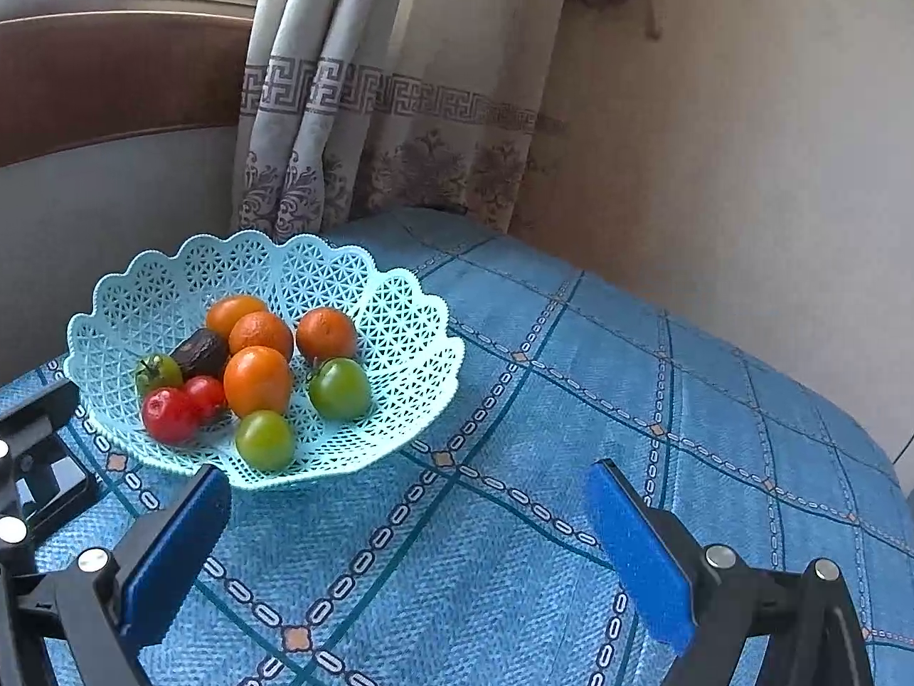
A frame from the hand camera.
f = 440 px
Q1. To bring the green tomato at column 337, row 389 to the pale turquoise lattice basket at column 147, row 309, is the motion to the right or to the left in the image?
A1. Left.

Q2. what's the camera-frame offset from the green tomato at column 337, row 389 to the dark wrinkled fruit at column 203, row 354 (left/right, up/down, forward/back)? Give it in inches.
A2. 3.0 inches left, then 0.7 inches up, then 0.2 inches back.

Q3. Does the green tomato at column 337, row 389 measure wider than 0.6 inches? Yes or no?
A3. Yes.

